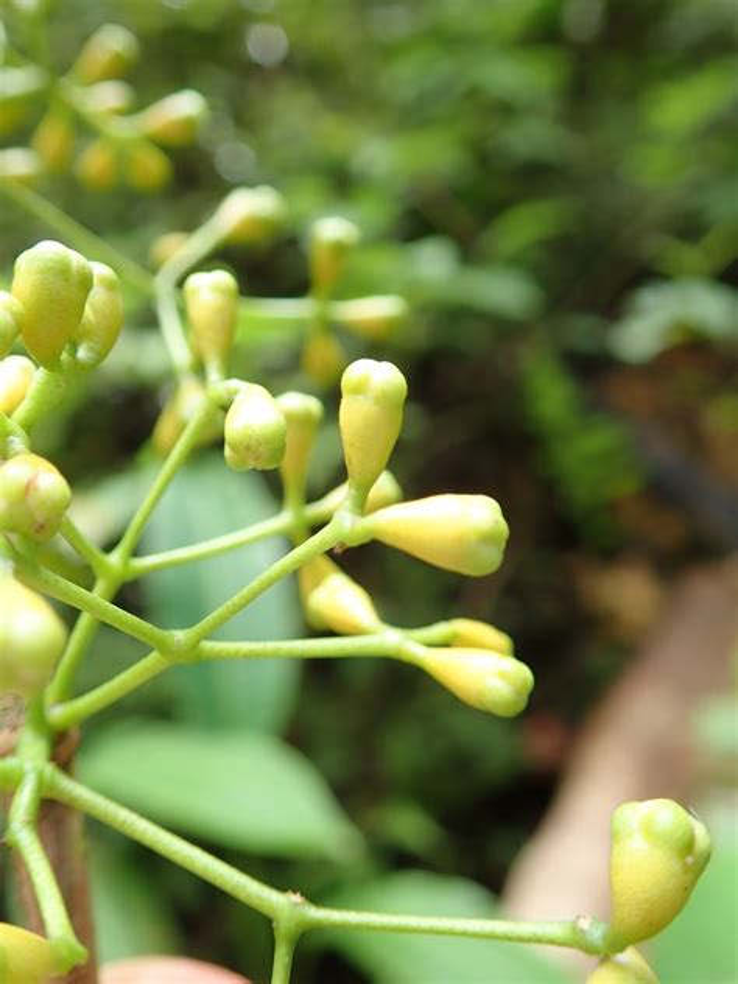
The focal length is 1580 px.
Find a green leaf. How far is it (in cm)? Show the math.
Location: (220, 790)
Edges: (86, 746), (357, 833)
Apparent size = sqrt((357 - 86)^2 + (833 - 746)^2) = 285 px
Real size ≈ 5.5 cm
Distance from the camera = focal length * real size / apparent size = 1580 * 5.5 / 285 = 30.5 cm
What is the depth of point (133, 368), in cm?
33.6
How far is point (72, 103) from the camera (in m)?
0.25
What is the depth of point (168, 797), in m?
0.30
